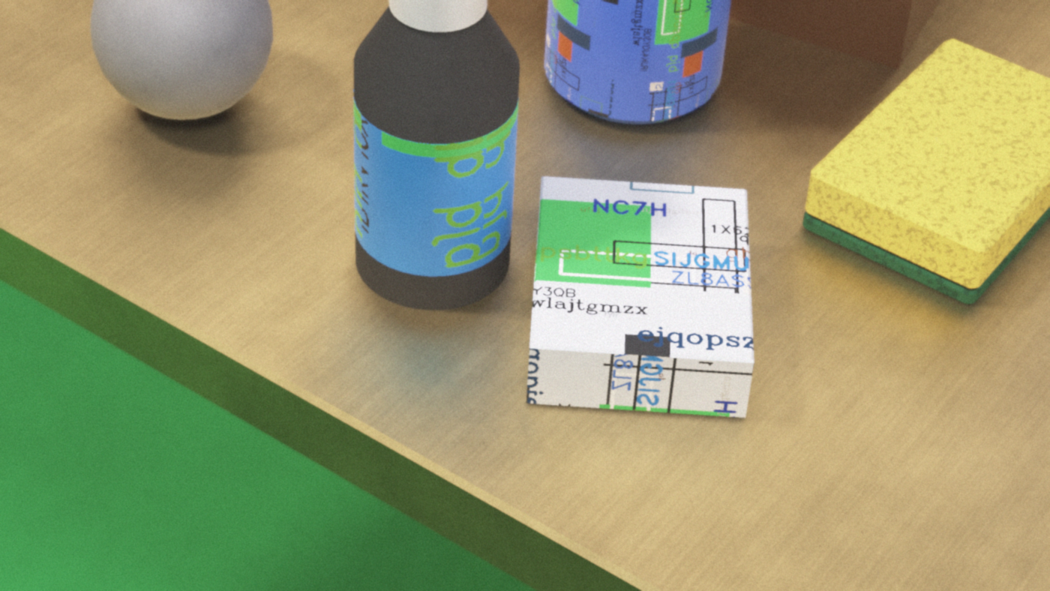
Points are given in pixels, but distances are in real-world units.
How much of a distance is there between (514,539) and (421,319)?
91 millimetres

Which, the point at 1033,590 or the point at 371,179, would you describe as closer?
the point at 1033,590

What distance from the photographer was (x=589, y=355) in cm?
67.1

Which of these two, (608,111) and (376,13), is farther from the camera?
(376,13)

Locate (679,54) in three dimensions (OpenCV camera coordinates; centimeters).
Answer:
(5.5, -8.5, 77.3)

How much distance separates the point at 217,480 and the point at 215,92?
839 millimetres

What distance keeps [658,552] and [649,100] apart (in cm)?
20.2

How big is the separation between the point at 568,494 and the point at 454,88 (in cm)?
12.8

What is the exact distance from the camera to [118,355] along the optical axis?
1656mm

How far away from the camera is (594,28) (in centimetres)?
76.8

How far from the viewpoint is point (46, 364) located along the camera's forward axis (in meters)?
1.645

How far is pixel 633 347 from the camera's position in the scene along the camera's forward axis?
671mm

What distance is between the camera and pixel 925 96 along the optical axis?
30.49 inches

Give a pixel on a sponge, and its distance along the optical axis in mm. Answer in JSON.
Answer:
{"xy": [942, 173], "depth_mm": 742}

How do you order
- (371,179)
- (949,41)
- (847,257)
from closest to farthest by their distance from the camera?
(371,179) < (847,257) < (949,41)

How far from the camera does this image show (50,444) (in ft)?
5.196

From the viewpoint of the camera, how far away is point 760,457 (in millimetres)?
674

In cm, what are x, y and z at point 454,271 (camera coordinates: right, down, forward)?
(-2.3, -0.8, 70.8)
